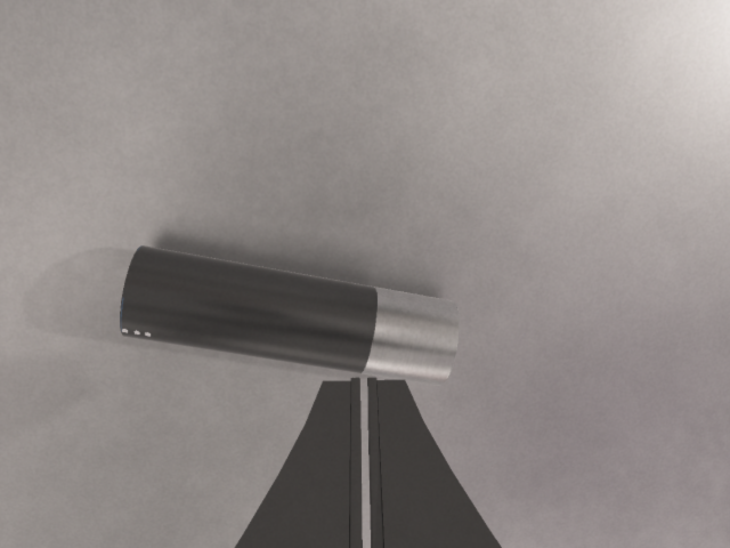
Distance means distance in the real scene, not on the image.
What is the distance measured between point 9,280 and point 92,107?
0.04m

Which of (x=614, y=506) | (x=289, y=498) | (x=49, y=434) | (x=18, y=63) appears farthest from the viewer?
(x=614, y=506)

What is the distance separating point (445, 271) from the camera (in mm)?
137

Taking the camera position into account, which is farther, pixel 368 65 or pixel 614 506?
pixel 614 506

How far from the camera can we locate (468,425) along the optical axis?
149 millimetres

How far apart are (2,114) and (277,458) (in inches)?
3.67

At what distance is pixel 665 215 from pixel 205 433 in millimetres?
115

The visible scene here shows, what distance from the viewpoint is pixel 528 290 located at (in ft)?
0.46

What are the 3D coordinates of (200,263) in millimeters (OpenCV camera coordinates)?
(-32, -2, 120)

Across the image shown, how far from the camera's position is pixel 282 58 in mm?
121

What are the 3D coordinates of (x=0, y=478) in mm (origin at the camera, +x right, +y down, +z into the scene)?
(-83, 47, 142)

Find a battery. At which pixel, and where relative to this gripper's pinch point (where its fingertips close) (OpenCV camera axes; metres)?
(288, 316), offset (-0.015, -0.012, 0.023)

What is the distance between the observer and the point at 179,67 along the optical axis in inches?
4.71

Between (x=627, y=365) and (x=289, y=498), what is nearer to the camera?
(x=289, y=498)

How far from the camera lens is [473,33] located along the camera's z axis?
123 millimetres

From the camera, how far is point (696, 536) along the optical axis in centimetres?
16.6

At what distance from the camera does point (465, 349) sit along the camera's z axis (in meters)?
0.14

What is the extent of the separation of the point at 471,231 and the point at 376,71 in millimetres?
39
